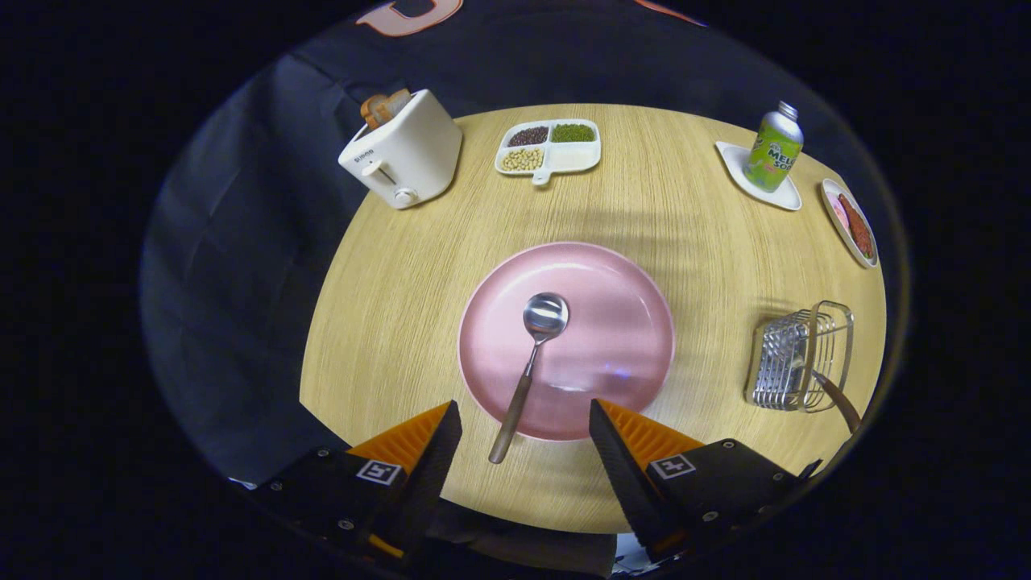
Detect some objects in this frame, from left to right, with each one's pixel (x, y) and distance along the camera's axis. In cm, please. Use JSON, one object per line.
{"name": "white toaster", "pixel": [409, 160], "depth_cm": 28.5}
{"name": "metal spoon", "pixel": [545, 315], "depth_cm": 25.8}
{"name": "white divided plate", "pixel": [573, 156], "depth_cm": 31.5}
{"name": "pink plate", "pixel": [616, 345], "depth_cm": 23.3}

